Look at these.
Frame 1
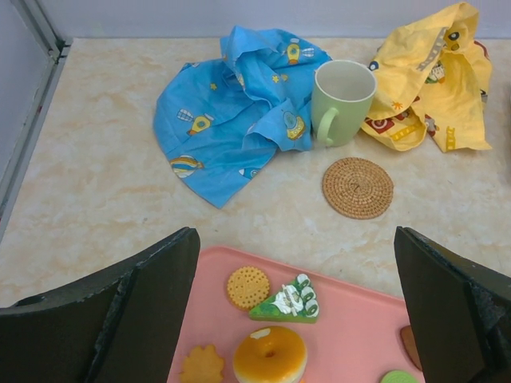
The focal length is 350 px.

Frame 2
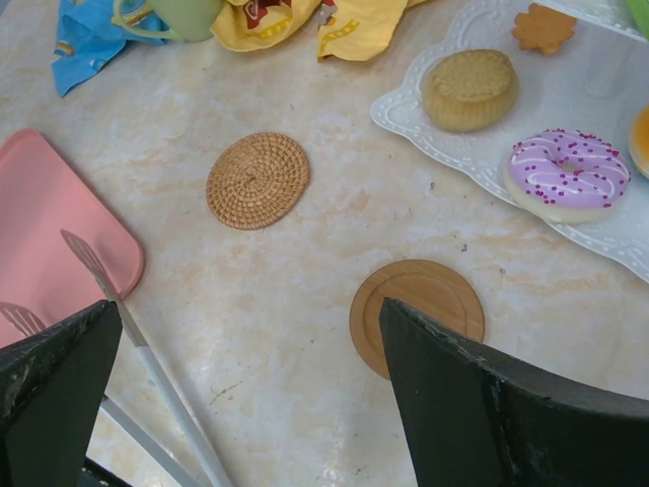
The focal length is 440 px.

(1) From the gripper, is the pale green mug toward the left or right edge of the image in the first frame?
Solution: Right.
